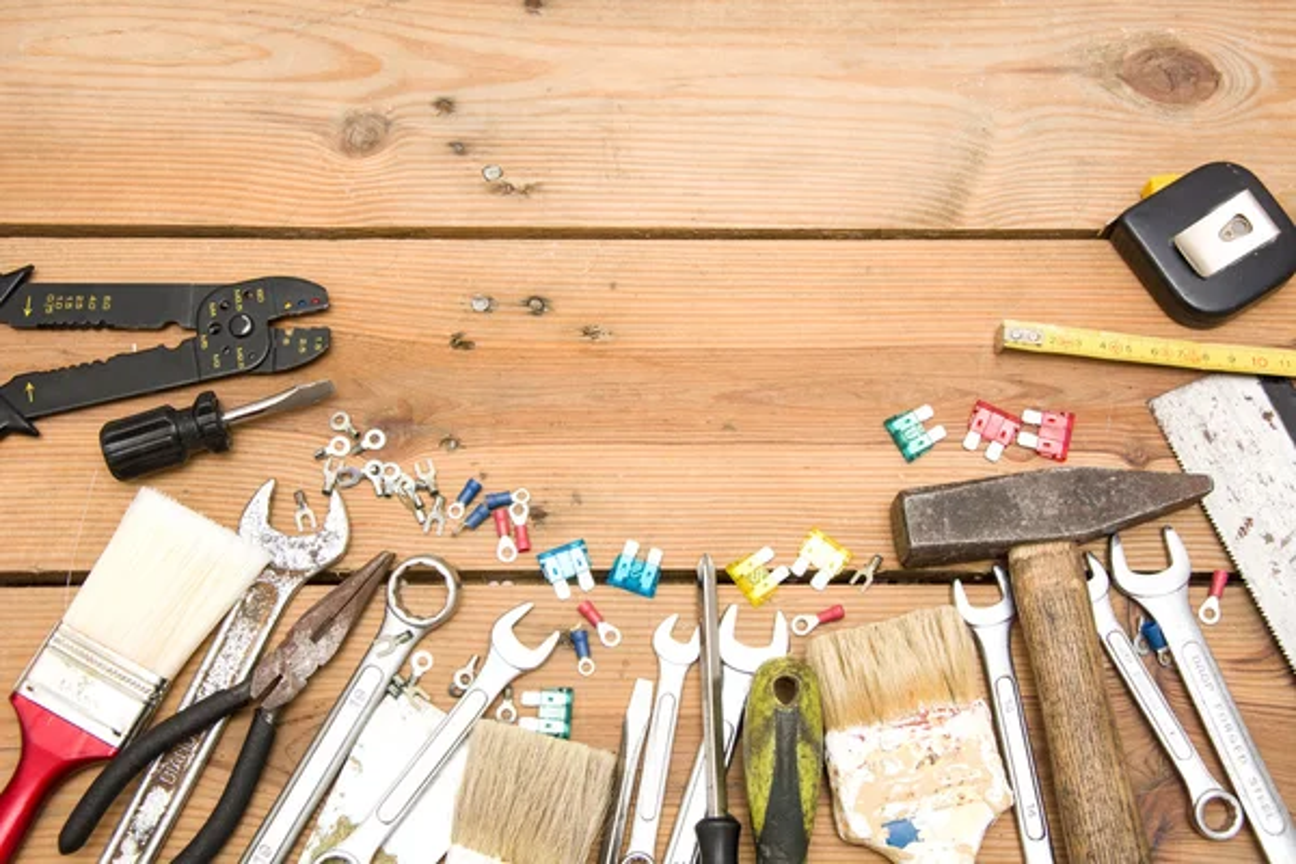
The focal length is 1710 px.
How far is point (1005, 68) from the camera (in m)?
0.74
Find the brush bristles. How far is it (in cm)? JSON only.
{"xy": [163, 584], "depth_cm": 66.0}
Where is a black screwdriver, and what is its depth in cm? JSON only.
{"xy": [191, 430], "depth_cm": 66.5}
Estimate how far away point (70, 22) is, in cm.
74.4
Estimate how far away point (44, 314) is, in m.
0.70
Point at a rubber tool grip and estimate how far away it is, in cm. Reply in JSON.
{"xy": [143, 759], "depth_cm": 63.1}
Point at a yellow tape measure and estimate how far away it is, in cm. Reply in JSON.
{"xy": [1145, 348], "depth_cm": 69.4}
